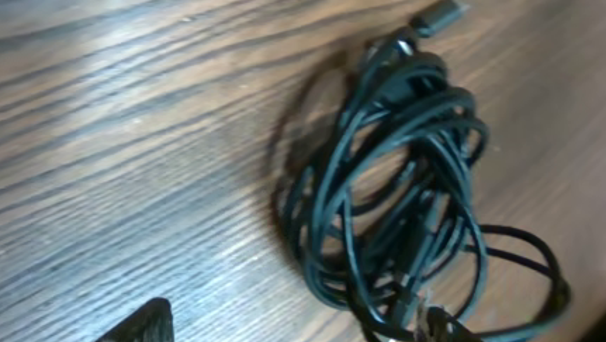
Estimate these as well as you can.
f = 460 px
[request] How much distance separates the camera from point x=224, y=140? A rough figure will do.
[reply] From the lens, point x=224, y=140 is about 17 centimetres away.
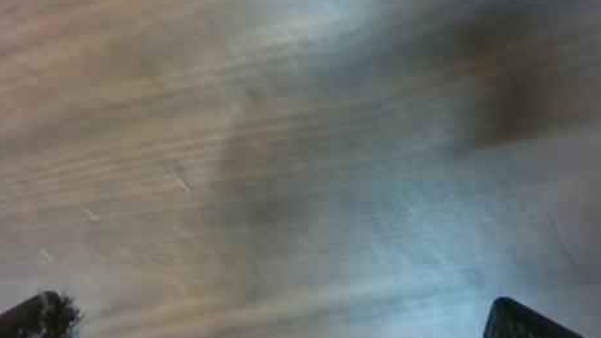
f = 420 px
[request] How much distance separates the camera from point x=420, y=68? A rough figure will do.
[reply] From the lens, point x=420, y=68 is about 12 centimetres away.
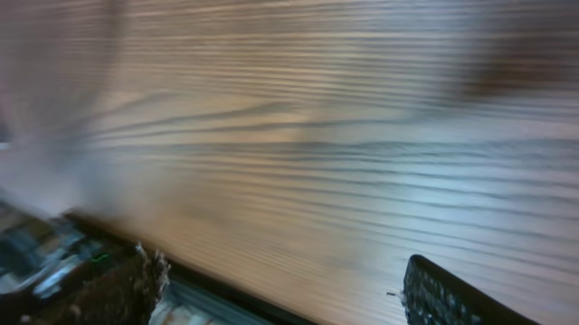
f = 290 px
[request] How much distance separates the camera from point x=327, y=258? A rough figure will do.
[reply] From the lens, point x=327, y=258 is about 21 centimetres away.
